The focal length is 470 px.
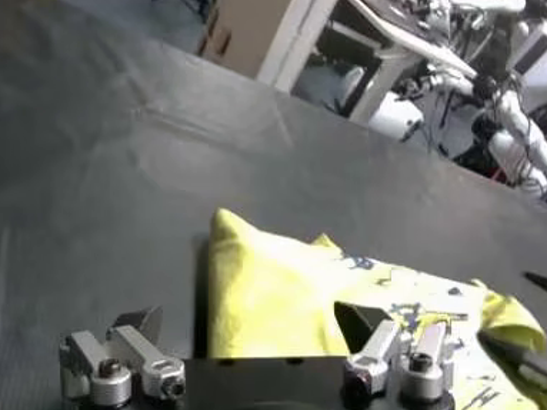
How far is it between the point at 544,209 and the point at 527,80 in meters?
1.414

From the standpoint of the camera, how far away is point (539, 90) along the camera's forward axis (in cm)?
195.7

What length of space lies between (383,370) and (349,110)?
2.516m

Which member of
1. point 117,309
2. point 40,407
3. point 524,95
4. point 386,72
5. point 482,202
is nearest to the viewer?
point 40,407

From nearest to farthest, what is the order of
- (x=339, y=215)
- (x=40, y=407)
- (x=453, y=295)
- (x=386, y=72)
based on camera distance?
(x=40, y=407) → (x=453, y=295) → (x=339, y=215) → (x=386, y=72)

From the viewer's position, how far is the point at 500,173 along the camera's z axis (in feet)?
7.120

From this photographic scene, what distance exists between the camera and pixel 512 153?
2.032 metres

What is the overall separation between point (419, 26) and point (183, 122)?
4.485ft

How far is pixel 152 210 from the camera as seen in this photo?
0.338 metres

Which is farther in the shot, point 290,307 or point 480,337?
point 480,337

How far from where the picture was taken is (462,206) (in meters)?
0.629

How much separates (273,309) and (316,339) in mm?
30

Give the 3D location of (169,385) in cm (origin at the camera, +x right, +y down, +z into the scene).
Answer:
(-3.5, 5.9, 15.2)

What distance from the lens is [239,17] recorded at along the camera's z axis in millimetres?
1497

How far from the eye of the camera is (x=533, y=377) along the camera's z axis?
1.181 feet

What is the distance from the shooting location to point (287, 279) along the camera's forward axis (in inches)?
11.56

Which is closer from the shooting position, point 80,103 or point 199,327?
point 199,327

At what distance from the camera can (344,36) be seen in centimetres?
389.5

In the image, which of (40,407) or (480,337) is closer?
(40,407)

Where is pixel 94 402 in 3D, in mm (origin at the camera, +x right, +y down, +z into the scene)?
(-59, 65, 149)

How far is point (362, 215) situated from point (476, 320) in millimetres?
155

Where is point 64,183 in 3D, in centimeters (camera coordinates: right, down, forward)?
(-14.5, -1.5, 31.4)

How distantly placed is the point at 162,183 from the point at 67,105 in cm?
11.1
